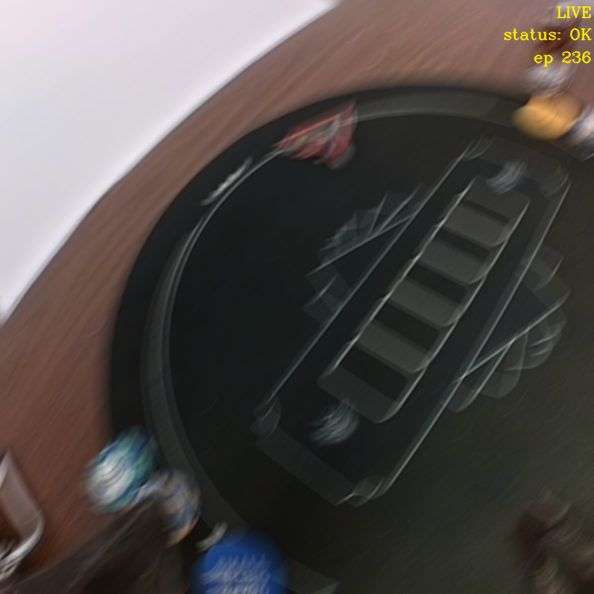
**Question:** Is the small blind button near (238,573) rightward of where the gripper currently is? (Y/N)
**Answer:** N

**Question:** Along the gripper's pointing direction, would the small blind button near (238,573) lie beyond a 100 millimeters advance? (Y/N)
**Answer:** N

